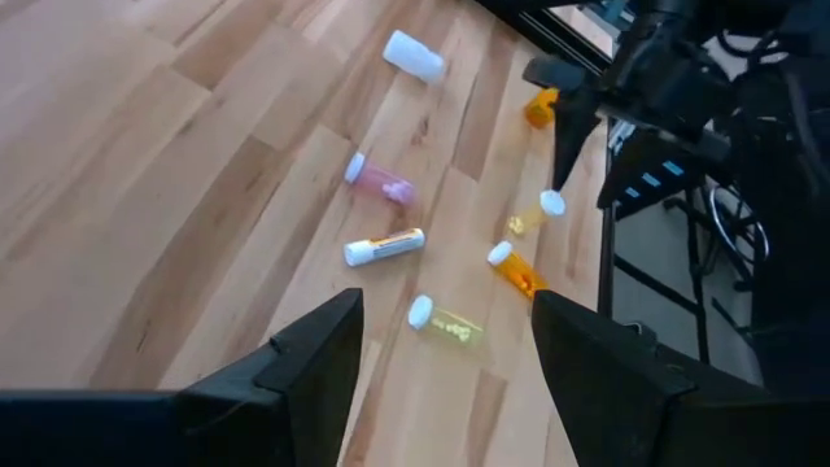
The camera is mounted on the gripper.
**Question:** If the picture were mirrored top-to-bottom, would the white bottle at (407, 53) then sit nearer the top edge than the pink bottle at (365, 175)?
**Answer:** no

**Question:** If a level laser beam moves upward across the image from its bottom, which of the pink bottle at (365, 175) or the white bottle at (407, 53) does it cross first?
**Answer:** the pink bottle

